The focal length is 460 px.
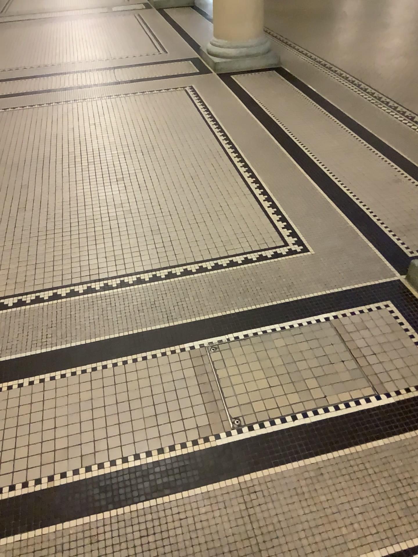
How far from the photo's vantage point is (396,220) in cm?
255

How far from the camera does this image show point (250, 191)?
9.52 feet

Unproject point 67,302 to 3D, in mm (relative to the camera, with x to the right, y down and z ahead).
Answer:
(-661, 141, 2168)

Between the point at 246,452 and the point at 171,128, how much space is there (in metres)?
2.92

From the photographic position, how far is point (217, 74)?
4984 mm

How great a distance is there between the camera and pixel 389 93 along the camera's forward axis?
4.22 m

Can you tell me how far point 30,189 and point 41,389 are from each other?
5.74 ft

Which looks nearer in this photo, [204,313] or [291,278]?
[204,313]

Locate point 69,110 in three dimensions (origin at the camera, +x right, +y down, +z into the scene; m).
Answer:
(-1.28, -1.50, 4.27)

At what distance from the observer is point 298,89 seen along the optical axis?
14.7 ft

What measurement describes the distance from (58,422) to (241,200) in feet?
5.59

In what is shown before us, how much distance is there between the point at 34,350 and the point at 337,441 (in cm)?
124

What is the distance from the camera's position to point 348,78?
4660mm

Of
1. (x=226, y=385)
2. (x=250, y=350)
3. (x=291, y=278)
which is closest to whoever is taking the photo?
(x=226, y=385)

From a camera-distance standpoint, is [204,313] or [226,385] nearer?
[226,385]

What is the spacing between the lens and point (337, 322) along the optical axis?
1973 millimetres

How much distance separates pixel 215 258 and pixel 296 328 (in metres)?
0.62

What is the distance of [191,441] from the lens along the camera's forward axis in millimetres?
1564

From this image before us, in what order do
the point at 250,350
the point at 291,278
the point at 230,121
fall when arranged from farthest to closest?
the point at 230,121 → the point at 291,278 → the point at 250,350

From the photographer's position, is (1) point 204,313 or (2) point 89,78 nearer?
(1) point 204,313

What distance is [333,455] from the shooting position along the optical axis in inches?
59.2

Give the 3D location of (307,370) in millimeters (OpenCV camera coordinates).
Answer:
(383, 377, 1786)

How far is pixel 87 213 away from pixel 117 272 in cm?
64
